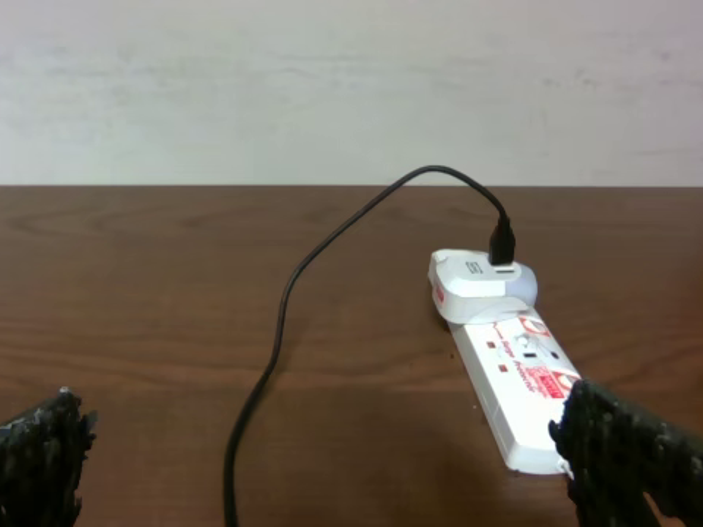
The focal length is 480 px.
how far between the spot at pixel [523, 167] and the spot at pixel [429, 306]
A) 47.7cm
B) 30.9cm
B

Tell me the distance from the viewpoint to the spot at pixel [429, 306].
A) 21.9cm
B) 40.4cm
B

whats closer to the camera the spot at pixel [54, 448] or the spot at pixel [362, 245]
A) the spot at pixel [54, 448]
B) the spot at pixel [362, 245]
A

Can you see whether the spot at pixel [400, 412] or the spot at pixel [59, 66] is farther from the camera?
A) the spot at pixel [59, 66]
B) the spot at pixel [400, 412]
A

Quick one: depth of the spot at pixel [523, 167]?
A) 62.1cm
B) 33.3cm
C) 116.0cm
A

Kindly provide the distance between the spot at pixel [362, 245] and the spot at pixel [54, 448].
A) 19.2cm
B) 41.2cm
B

